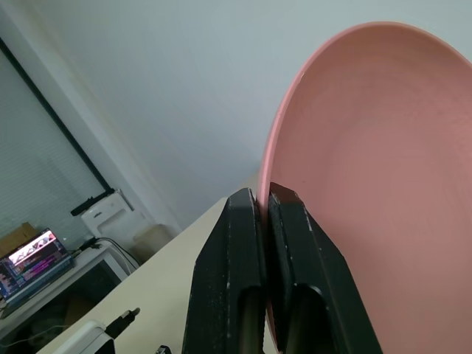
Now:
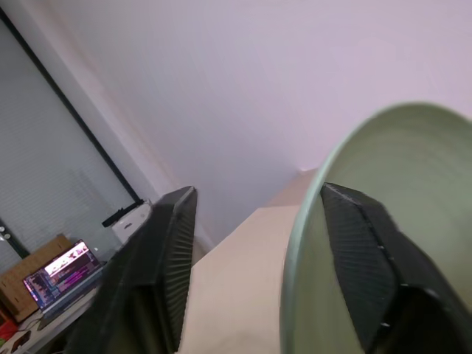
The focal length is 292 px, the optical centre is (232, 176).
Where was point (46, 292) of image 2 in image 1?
[10, 281]
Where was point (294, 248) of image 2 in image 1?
moved
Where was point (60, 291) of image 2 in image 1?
[25, 280]
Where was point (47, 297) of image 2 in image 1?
[11, 286]
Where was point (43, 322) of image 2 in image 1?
[7, 311]
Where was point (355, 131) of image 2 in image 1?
moved
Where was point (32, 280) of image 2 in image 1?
out of view
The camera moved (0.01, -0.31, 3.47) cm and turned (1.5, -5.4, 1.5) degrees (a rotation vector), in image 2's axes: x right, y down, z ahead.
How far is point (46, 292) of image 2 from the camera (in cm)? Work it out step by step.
Match in image 1: (10, 281)
Lens distortion: small
Without the rotation = (10, 281) rotated by (-1.5, 5.4, -1.5) degrees = (51, 288)
Shift in x = 51 − 46 = 5 px, too small to triangulate
Estimated depth ≈ 120.5 cm
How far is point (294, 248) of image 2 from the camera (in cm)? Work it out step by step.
Match in image 1: it moved, so can't triangulate
Estimated depth ≈ 9.0 cm
